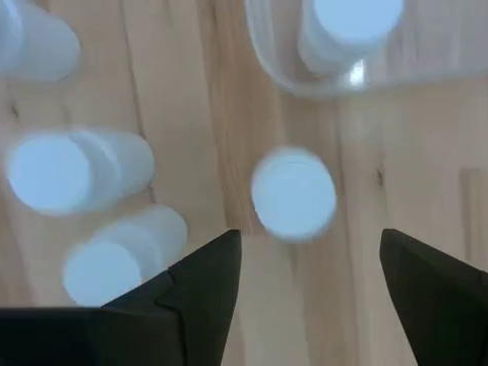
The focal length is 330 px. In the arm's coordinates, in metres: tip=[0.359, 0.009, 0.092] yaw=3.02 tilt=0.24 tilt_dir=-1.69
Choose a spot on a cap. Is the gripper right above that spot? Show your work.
Cap: at (294, 189)
Where the gripper would land: (303, 219)
Gap right in the image ≈ -0.004 m
Gap up in the image ≈ 0.014 m
Image right, in the arm's axes = (cos(yaw), sin(yaw)) = (cos(3.02), sin(3.02)) = (-0.993, 0.121)
Image up, in the arm's axes = (-sin(yaw), cos(yaw)) = (-0.121, -0.993)
Move = gap right × image right + gap up × image up = -0.004 × (-0.993, 0.121) + 0.014 × (-0.121, -0.993) = (0.002, -0.014) m
Goal = tip + move = (0.359, 0.009) + (0.002, -0.014) = (0.361, -0.005) m
Distance to move = √(0.002² + (-0.014)²) = 0.014 m
Lined up (within 0.02 m)? 0.014 < 0.02, so yes
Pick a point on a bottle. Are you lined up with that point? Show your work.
Bottle: at (77, 169)
Where the gripper would land: (303, 219)
Gap right in the image ≈ -0.095 m
Gap up in the image ≈ 0.022 m
Image right, in the arm's axes = (cos(yaw), sin(yaw)) = (cos(3.02), sin(3.02)) = (-0.993, 0.121)
Image up, in the arm's axes = (-sin(yaw), cos(yaw)) = (-0.121, -0.993)
Move = gap right × image right + gap up × image up = -0.095 × (-0.993, 0.121) + 0.022 × (-0.121, -0.993) = (0.092, -0.033) m
Goal = tip + move = (0.359, 0.009) + (0.092, -0.033) = (0.451, -0.024) m
Distance to move = √(0.092² + (-0.033)²) = 0.098 m
Lined up (within 0.02 m)? 0.098 ≥ 0.02, so no
